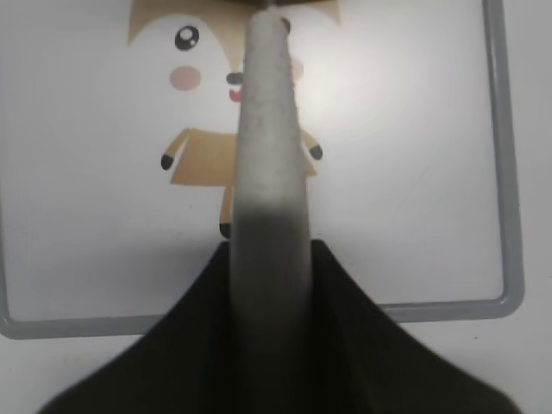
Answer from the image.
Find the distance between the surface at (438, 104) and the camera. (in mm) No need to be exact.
170 mm.
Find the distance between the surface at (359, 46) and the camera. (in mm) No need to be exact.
172 mm.
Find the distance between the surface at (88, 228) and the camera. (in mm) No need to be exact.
184 mm.
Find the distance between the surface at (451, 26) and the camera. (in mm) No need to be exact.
169 mm.
